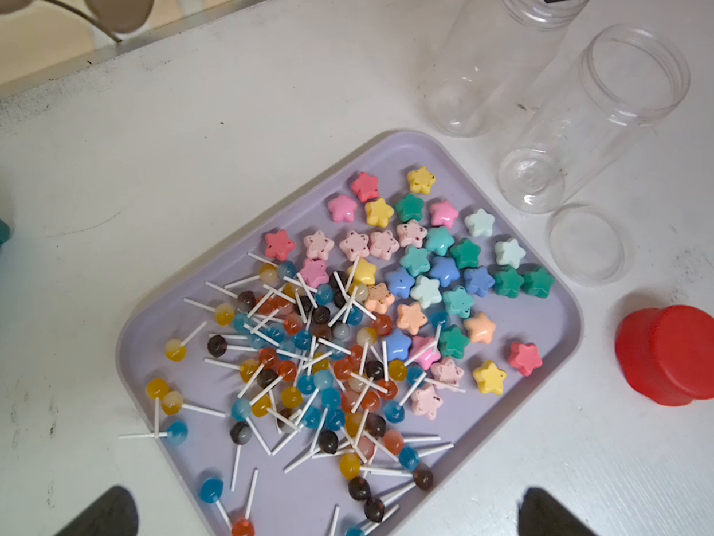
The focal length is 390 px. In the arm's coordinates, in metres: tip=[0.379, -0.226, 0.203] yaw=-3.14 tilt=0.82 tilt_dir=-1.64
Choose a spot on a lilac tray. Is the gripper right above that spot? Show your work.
Lilac tray: at (293, 501)
Spot straight below the gripper: (309, 465)
Offset right in the picture ≈ -0.010 m
Offset up in the picture ≈ -0.021 m
Picture right, in the arm's axes = (cos(yaw), sin(yaw)) = (cos(-3.14), sin(-3.14)) = (-1.000, -0.002)
Picture up, in the arm's axes = (-sin(yaw), cos(yaw)) = (0.002, -1.000)
Move = offset right × picture right + offset up × picture up = -0.010 × (-1.000, -0.002) + (-0.021) × (0.002, -1.000) = (0.010, 0.021) m
New position = tip + move = (0.379, -0.226) + (0.010, 0.021) = (0.389, -0.205) m
Distance to move = √(0.010² + 0.021²) = 0.023 m
Lined up (within 0.02 m)? 0.023 ≥ 0.02, so no
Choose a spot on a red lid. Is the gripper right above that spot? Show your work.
Red lid: at (691, 341)
Spot straight below the gripper: (309, 465)
Offset right in the picture ≈ 0.277 m
Offset up in the picture ≈ 0.079 m
Picture right, in the arm's axes = (cos(yaw), sin(yaw)) = (cos(-3.14), sin(-3.14)) = (-1.000, -0.002)
Picture up, in the arm's axes = (-sin(yaw), cos(yaw)) = (0.002, -1.000)
Move = offset right × picture right + offset up × picture up = 0.277 × (-1.000, -0.002) + 0.079 × (0.002, -1.000) = (-0.277, -0.080) m
New position = tip + move = (0.379, -0.226) + (-0.277, -0.080) = (0.102, -0.306) m
Distance to move = √((-0.277)² + (-0.080)²) = 0.288 m
Lined up (within 0.02 m)? 0.288 ≥ 0.02, so no
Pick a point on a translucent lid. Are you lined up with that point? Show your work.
Translucent lid: at (591, 250)
Spot straight below the gripper: (309, 465)
Offset right in the picture ≈ 0.238 m
Offset up in the picture ≈ 0.158 m
Picture right, in the arm's axes = (cos(yaw), sin(yaw)) = (cos(-3.14), sin(-3.14)) = (-1.000, -0.002)
Picture up, in the arm's axes = (-sin(yaw), cos(yaw)) = (0.002, -1.000)
Move = offset right × picture right + offset up × picture up = 0.238 × (-1.000, -0.002) + 0.158 × (0.002, -1.000) = (-0.238, -0.158) m
New position = tip + move = (0.379, -0.226) + (-0.238, -0.158) = (0.141, -0.384) m
Distance to move = √((-0.238)² + (-0.158)²) = 0.286 m
Lined up (within 0.02 m)? 0.286 ≥ 0.02, so no
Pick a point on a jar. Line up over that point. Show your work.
Jar: at (507, 32)
Spot straight below the gripper: (309, 465)
Offset right in the picture ≈ 0.129 m
Offset up in the picture ≈ 0.262 m
Picture right, in the arm's axes = (cos(yaw), sin(yaw)) = (cos(-3.14), sin(-3.14)) = (-1.000, -0.002)
Picture up, in the arm's axes = (-sin(yaw), cos(yaw)) = (0.002, -1.000)
Move = offset right × picture right + offset up × picture up = 0.129 × (-1.000, -0.002) + 0.262 × (0.002, -1.000) = (-0.128, -0.262) m
New position = tip + move = (0.379, -0.226) + (-0.128, -0.262) = (0.251, -0.488) m
Distance to move = √((-0.128)² + (-0.262)²) = 0.292 m
Lined up before the move (within 0.02 m)? 0.292 ≥ 0.02, so no
